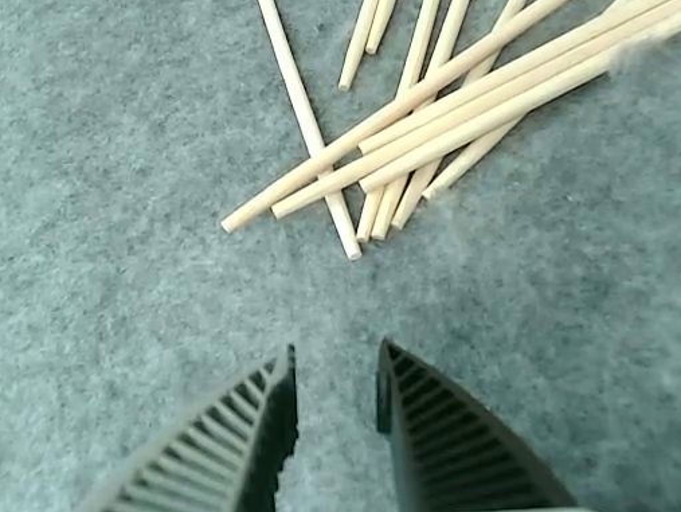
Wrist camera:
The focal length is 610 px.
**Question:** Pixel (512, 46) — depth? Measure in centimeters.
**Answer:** It's 16.3 cm away.

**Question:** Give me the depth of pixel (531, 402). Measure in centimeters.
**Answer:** 14.1 cm.

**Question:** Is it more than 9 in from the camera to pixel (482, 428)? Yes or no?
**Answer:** no

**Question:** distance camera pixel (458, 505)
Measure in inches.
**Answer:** That's 3.6 in.

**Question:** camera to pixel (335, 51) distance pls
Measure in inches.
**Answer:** 7.2 in.

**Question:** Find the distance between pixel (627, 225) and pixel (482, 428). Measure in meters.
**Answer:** Roughly 0.068 m.

